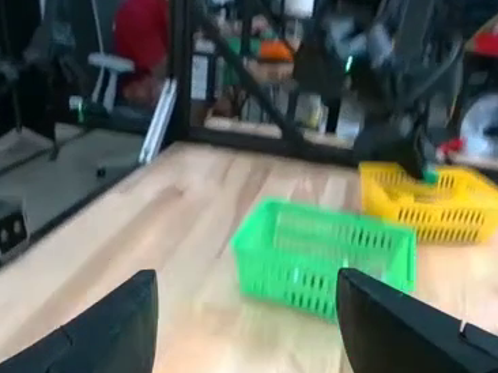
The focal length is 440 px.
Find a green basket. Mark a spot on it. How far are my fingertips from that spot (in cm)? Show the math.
Where the fingertips would meet: at (258, 296), depth ≈ 10.9 cm
Green basket: at (297, 241), depth ≈ 46.7 cm
Ahead = object depth - fingertip depth = 46.7 - 10.9 = 35.8 cm
Right of the fingertips ≈ 7.5 cm
Down from the fingertips ≈ 0.3 cm
Straight-line distance = √(ahead² + right² + down²) = √(35.8² + 7.5² + 0.3²) = 36.6 cm
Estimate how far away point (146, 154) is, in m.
0.71
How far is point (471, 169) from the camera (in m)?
0.72
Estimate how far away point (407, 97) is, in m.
0.48
